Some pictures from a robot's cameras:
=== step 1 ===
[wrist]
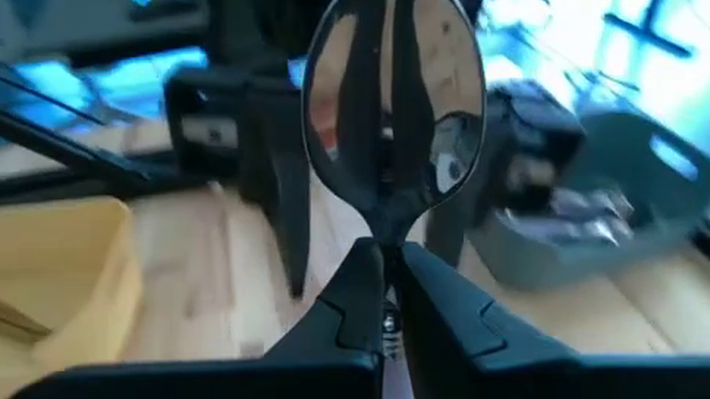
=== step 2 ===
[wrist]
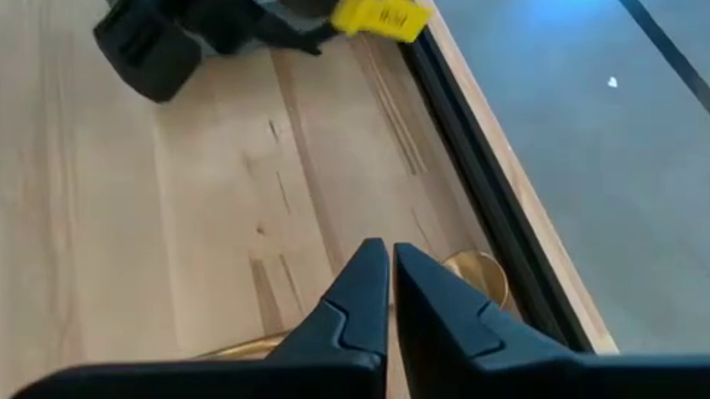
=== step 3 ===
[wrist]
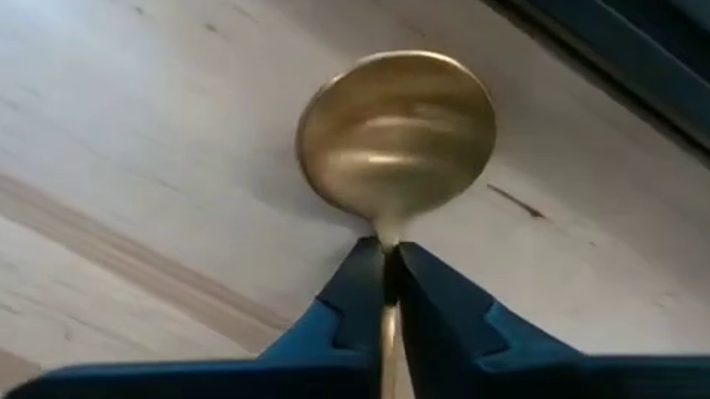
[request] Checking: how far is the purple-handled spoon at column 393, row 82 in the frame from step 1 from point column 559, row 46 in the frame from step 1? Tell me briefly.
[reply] It's about 10.1 feet.
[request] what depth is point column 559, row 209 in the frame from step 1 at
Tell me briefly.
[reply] The camera is 1.5 feet from point column 559, row 209 in the frame from step 1.
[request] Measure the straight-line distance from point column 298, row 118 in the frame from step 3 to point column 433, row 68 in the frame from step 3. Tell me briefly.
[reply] Estimated: 0.1 feet.
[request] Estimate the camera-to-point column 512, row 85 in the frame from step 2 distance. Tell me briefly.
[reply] The depth is 4.9 feet.
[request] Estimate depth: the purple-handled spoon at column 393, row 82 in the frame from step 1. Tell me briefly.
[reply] About 0.3 feet from the camera.
